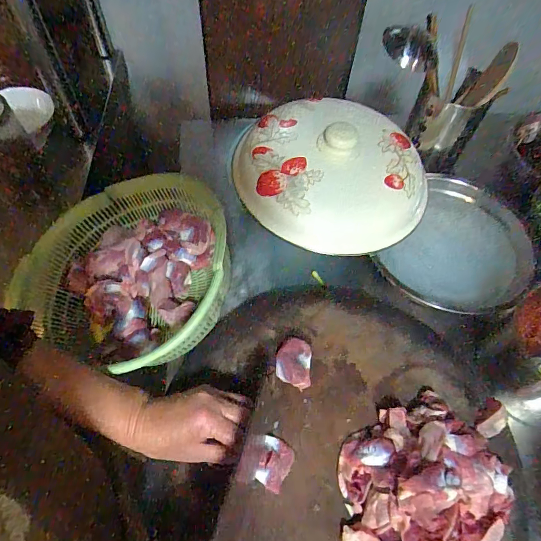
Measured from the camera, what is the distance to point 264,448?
40.1 cm

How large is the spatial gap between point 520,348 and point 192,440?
15.89 inches

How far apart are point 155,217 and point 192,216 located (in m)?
0.060

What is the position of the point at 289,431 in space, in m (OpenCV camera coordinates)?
(0.020, 0.176, 0.422)

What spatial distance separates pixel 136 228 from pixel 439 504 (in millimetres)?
496

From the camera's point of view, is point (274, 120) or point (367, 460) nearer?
point (367, 460)

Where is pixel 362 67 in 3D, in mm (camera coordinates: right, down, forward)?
(123, -273, 517)

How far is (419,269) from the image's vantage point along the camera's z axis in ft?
2.030

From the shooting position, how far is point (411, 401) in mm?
436

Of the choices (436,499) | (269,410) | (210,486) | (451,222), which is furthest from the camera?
(451,222)

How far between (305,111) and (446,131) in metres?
0.214

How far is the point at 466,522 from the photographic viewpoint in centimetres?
35.5

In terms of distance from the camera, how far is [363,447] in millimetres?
403

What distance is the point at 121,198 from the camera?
55.2 cm

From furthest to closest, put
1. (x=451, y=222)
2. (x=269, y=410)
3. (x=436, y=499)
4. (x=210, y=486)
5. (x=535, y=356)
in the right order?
1. (x=451, y=222)
2. (x=535, y=356)
3. (x=269, y=410)
4. (x=210, y=486)
5. (x=436, y=499)

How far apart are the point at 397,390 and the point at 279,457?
0.519 feet

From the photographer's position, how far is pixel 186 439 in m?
0.364

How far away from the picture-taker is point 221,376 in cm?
44.6

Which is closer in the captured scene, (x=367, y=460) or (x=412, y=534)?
(x=412, y=534)

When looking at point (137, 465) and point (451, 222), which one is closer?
point (137, 465)

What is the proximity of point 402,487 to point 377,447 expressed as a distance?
0.048 metres

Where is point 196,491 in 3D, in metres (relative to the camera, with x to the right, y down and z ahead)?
(-0.072, 0.214, 0.374)

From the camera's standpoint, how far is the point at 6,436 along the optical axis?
319mm
